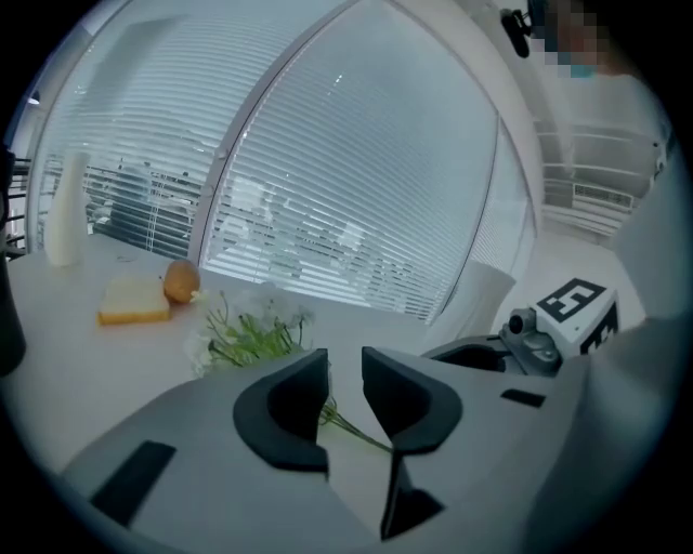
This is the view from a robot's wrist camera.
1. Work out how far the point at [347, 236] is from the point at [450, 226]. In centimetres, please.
53.1
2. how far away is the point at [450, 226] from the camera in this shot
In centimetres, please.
67.8
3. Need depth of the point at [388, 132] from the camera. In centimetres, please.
43.9
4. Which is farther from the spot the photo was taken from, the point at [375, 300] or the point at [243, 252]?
point at [375, 300]
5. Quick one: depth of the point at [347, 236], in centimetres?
50.7
